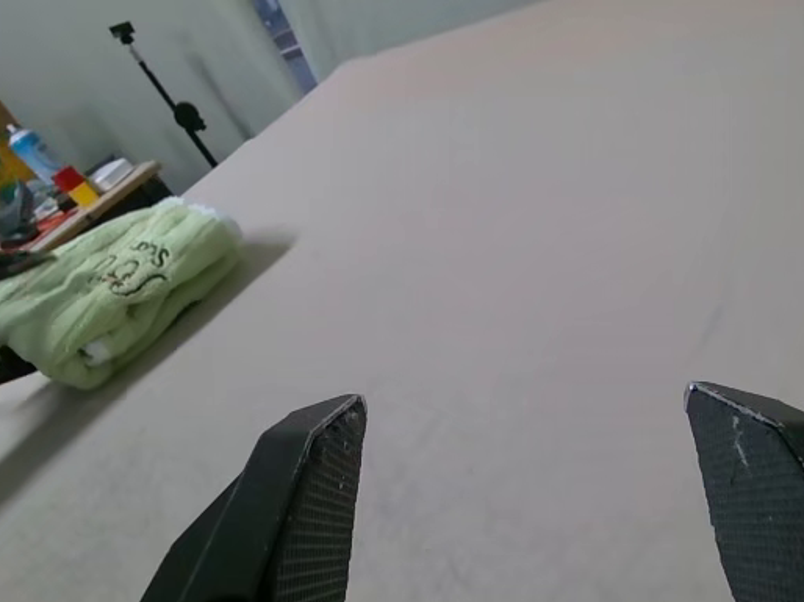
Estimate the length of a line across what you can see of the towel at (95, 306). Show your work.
Actual size ≈ 15.5 cm
Opposite edges: (15, 352), (236, 228)
Size in pixels = √((236 - 15)² + (352 - 228)²) = 253 px
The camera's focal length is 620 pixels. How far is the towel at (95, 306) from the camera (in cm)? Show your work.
Distance from the camera = focal length × actual size / size in pixels = 620 × 15.5 / 253 = 38.0 cm
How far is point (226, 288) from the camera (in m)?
0.428
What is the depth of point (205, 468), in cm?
27.6
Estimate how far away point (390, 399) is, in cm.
25.1
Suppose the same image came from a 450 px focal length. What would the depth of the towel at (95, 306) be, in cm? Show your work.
Distance from the camera = focal length × actual size / size in pixels = 450 × 15.5 / 253 = 27.6 cm
